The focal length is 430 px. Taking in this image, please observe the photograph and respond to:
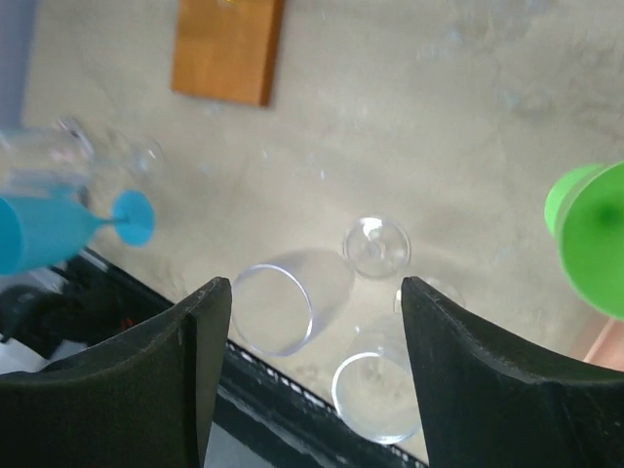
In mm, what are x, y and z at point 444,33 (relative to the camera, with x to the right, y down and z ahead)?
(117, -178, 374)

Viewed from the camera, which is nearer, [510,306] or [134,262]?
[510,306]

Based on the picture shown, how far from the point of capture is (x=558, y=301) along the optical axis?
36.2 cm

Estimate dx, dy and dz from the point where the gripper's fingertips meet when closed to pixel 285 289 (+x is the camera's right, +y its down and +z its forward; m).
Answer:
(-0.016, 0.014, 0.091)

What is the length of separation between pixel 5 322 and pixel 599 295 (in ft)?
1.765

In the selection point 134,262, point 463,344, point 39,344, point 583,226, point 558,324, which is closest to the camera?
point 463,344

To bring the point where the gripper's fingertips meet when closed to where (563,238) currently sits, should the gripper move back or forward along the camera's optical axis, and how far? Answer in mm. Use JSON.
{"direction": "forward", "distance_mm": 62}

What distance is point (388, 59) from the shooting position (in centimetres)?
39.7

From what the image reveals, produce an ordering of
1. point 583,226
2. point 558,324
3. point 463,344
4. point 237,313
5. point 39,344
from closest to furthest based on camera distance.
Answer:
point 463,344
point 237,313
point 583,226
point 558,324
point 39,344

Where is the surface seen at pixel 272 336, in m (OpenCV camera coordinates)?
(-0.023, 0.059, 0.242)

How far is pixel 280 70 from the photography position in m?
0.445

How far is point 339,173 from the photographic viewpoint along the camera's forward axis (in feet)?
1.419

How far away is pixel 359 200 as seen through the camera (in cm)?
42.7

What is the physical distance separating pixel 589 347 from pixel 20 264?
50.9 centimetres

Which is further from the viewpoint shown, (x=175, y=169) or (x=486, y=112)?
(x=175, y=169)

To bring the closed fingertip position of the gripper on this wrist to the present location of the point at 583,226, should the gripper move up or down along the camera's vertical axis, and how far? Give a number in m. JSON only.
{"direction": "up", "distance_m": 0.022}

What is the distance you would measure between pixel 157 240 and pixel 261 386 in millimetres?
228

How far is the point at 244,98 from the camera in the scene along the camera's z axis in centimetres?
44.5

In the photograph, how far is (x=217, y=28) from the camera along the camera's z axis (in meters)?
0.447

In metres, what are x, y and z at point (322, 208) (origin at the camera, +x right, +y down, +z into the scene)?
(0.011, -0.027, 0.445)

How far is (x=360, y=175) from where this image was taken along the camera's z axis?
1.389 feet

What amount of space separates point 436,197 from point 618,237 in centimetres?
15.4

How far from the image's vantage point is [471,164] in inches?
14.90

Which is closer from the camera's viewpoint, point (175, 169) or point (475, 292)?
point (475, 292)

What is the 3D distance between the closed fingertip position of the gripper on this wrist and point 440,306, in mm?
52

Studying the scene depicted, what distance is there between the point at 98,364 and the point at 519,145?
1.218 ft

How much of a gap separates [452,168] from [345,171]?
105 mm
